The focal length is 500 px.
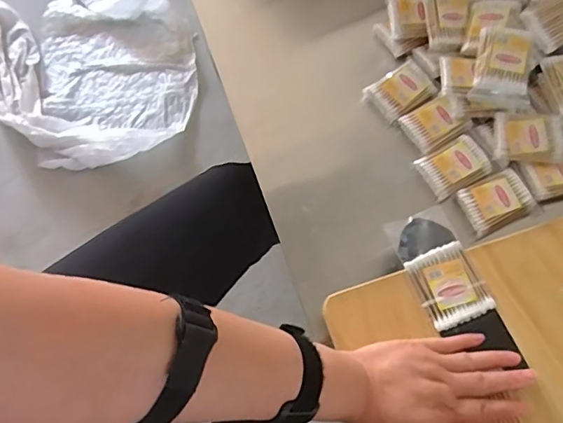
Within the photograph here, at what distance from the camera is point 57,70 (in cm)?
122.3

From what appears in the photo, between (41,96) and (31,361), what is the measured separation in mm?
1125

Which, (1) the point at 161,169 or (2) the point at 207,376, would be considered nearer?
(2) the point at 207,376

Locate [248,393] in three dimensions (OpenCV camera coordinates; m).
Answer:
(-0.023, 0.126, 0.347)

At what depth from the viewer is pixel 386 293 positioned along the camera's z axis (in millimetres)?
497

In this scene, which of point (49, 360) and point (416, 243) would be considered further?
point (416, 243)

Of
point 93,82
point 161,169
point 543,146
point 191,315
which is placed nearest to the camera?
point 191,315

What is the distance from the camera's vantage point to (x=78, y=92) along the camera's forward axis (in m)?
1.204

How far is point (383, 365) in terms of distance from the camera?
442 millimetres

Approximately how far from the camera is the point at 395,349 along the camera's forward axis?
45.5cm

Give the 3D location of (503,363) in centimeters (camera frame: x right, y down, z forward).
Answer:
(20.1, 13.8, 45.6)

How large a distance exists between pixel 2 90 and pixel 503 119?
3.592ft

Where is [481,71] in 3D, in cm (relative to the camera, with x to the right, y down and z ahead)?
(22.8, -16.0, 57.3)

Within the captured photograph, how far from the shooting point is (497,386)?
44.2 cm

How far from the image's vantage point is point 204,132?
43.75 inches

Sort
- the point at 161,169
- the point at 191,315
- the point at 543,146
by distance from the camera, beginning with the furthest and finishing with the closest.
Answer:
the point at 161,169, the point at 543,146, the point at 191,315

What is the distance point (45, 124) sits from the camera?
1.114 meters

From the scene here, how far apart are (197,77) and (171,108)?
0.103m

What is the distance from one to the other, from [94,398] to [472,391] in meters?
0.323

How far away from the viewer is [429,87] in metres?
0.623

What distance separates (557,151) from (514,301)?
7.67 inches

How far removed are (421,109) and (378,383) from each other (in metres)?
0.341

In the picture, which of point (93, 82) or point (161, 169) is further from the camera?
point (93, 82)
